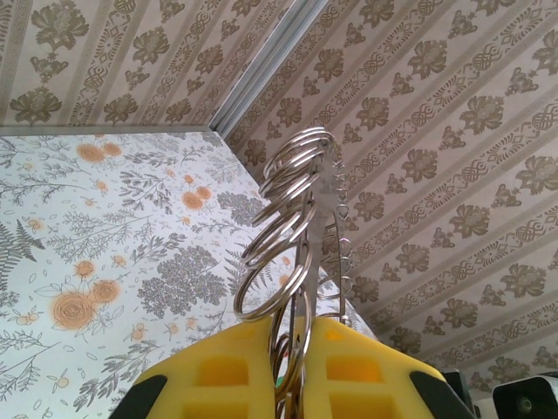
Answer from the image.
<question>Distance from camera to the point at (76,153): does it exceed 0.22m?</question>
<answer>Yes</answer>
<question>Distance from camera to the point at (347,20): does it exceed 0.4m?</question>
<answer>Yes</answer>
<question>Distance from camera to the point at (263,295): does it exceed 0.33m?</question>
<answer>Yes</answer>
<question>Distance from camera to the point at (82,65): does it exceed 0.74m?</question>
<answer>No</answer>
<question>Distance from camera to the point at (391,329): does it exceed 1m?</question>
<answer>No</answer>
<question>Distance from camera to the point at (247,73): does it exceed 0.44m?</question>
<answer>Yes</answer>
